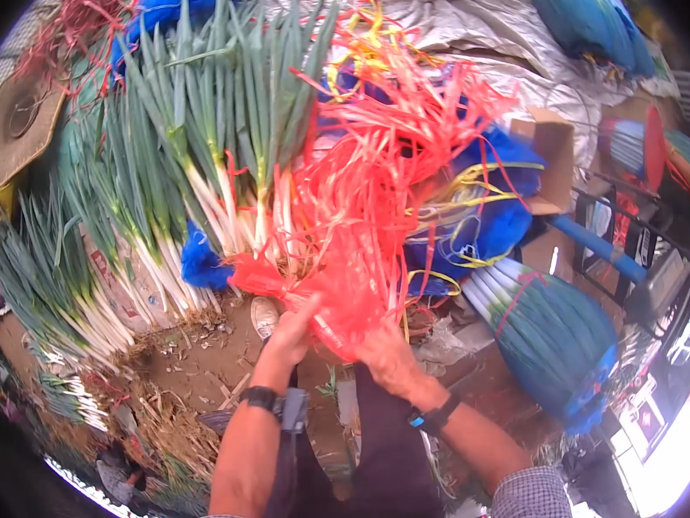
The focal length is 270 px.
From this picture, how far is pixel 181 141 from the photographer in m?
0.505

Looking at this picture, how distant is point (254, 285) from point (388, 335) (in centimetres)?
26.5

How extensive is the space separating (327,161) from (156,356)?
1151mm

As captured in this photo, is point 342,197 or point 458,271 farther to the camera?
point 458,271

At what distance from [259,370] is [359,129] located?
0.518 meters

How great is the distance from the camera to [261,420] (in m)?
0.311

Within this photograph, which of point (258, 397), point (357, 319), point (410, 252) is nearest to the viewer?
point (258, 397)

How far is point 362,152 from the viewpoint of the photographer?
55.8cm

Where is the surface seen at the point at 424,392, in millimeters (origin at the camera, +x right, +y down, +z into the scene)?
(131, 216, 381)

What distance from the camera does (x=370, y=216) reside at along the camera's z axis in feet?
1.914

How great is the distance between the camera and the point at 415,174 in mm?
588

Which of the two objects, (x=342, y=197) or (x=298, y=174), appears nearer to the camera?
(x=342, y=197)

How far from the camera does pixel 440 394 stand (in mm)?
375

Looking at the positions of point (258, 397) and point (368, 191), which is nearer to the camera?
point (258, 397)

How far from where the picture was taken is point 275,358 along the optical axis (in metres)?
0.394

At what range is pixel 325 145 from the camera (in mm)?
680

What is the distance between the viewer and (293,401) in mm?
343

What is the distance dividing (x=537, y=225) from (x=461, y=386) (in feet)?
3.222

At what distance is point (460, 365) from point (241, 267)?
1184 mm

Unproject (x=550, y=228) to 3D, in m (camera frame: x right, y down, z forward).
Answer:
(0.812, -0.127, 0.816)

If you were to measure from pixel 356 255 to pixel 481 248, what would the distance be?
0.414m

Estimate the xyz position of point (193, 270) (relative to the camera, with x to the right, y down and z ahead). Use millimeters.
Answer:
(-455, 32, 705)

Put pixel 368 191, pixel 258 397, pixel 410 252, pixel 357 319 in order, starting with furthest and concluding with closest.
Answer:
1. pixel 410 252
2. pixel 368 191
3. pixel 357 319
4. pixel 258 397
